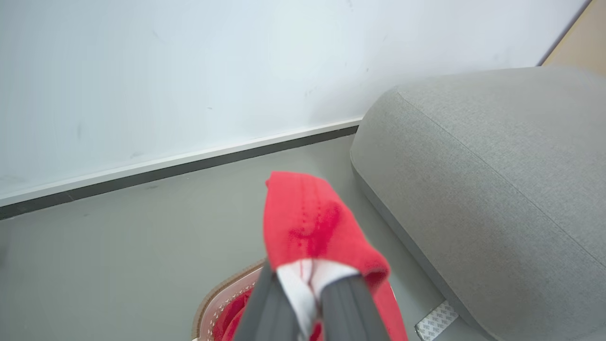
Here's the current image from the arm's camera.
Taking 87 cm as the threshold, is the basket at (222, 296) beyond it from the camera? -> no
